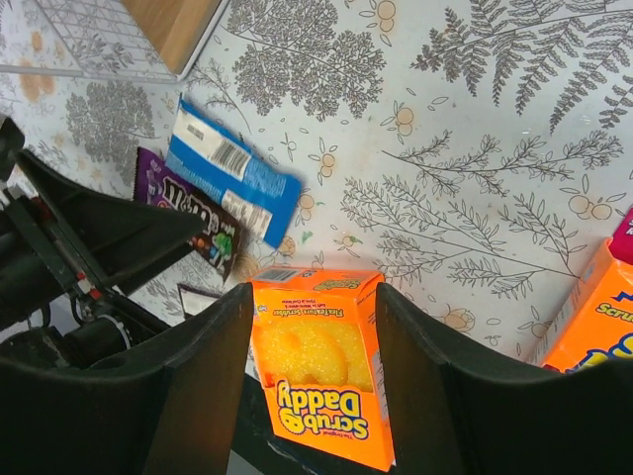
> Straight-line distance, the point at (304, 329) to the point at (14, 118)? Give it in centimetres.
Roughly 50 centimeters.
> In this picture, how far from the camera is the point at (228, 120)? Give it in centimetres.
Close to 31 centimeters.
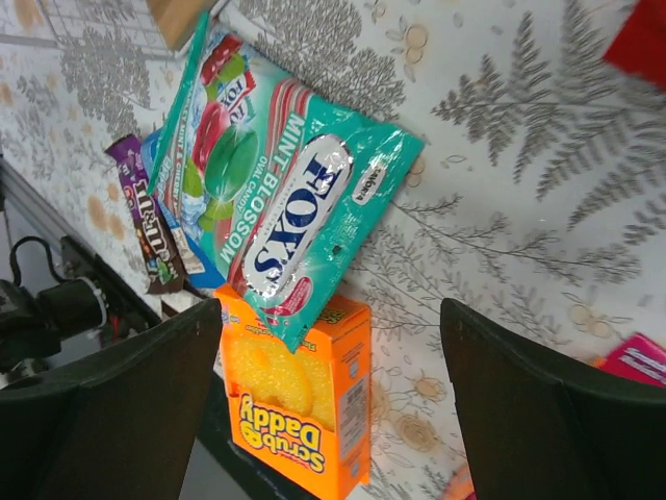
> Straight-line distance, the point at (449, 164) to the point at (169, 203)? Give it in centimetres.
Roughly 19 centimeters.
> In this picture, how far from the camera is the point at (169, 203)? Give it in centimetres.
Close to 28 centimeters.
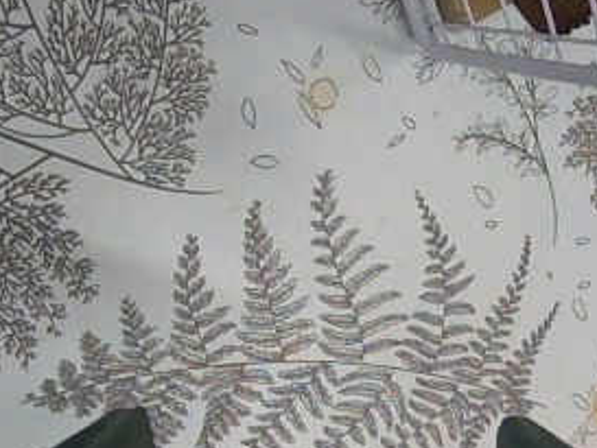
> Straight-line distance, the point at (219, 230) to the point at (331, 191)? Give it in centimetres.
Roughly 3 centimeters.
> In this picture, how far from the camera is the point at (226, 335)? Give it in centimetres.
Close to 22 centimeters.
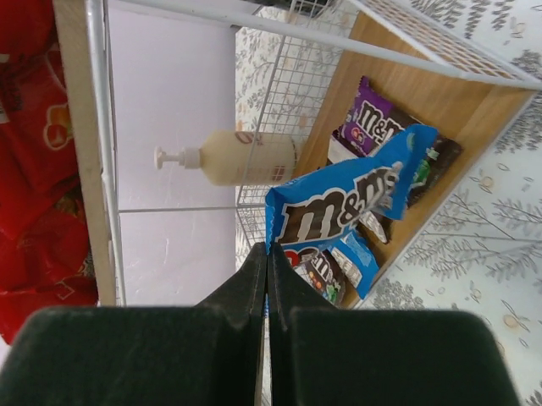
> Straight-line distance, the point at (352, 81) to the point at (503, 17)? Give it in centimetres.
Roughly 14 centimeters.
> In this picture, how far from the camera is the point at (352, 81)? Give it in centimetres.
Close to 34 centimeters.
